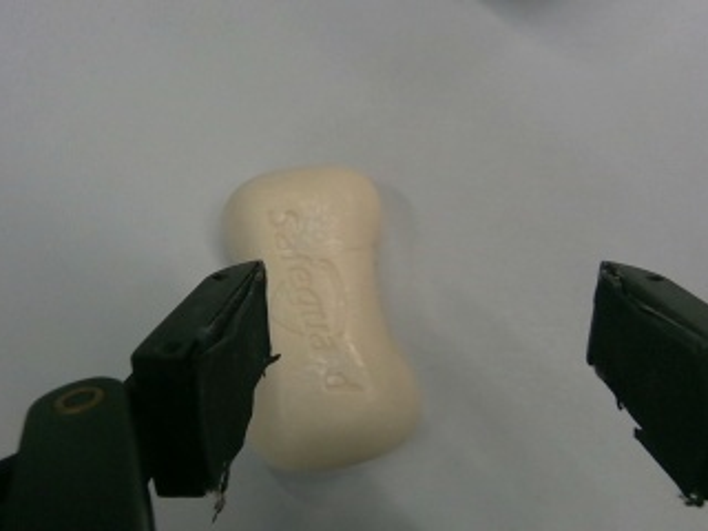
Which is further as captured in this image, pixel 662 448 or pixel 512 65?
pixel 512 65

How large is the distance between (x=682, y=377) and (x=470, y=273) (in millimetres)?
102

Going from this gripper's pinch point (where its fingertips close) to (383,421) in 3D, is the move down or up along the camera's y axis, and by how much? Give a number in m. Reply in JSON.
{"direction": "down", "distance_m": 0.036}

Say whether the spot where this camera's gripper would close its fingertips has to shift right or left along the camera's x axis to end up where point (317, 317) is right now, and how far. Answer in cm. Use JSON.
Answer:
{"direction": "left", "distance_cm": 2.7}

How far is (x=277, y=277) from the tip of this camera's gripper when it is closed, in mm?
52

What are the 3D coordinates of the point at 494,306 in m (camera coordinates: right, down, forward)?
(0.050, 0.014, 0.166)

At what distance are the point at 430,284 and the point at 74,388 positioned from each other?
119 mm

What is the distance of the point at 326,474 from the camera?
0.155 metres

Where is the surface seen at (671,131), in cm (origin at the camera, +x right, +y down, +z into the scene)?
(12.6, -5.3, 18.1)

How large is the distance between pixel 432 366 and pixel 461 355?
11 mm

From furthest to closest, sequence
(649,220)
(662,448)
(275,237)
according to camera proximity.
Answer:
1. (649,220)
2. (275,237)
3. (662,448)

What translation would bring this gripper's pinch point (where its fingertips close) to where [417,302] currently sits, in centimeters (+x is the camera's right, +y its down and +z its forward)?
(0.5, 0.4, 5.6)

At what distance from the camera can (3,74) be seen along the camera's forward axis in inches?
7.54

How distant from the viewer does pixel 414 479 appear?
0.504 feet

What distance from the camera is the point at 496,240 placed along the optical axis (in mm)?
172

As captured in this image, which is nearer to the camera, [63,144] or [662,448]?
[662,448]

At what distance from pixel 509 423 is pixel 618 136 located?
0.388ft

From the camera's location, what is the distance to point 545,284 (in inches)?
6.60

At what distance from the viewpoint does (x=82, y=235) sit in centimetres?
17.5

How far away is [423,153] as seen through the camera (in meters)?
0.180

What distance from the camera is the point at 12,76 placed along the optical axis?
7.52 inches

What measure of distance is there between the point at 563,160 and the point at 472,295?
0.212 feet

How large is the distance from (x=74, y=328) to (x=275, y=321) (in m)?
0.076

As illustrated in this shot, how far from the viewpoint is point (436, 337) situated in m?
0.164

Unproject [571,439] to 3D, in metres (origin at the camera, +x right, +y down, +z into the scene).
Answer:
(0.073, 0.058, 0.155)

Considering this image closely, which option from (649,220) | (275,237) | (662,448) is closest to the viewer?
(662,448)

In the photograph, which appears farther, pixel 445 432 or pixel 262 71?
pixel 262 71
